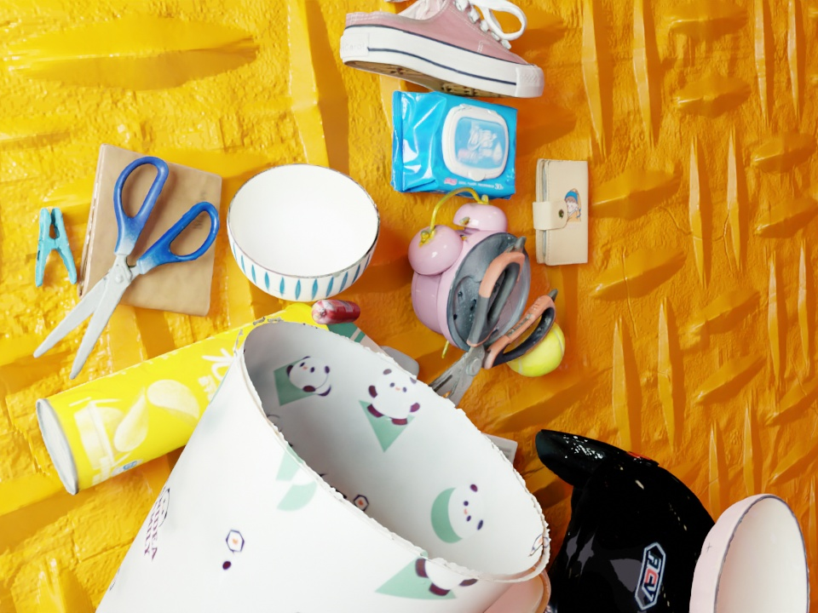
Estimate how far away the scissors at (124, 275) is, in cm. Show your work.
Opposite edges: (168, 166), (69, 376)
Actual size across the view ~ 16.6 cm
Size in the image = sqrt((168 - 69)**2 + (376 - 166)**2) = 232 px
Focal length ~ 780 px
Distance from the camera = focal length * actual size / size in the image = 780 * 16.6 / 232 = 55.8 cm
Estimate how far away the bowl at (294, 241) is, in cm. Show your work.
Opposite edges: (227, 232), (378, 232)
Actual size across the view ~ 12.0 cm
Size in the image = 378 - 227 = 151 px
Distance from the camera = focal length * actual size / size in the image = 780 * 12.0 / 151 = 62.0 cm
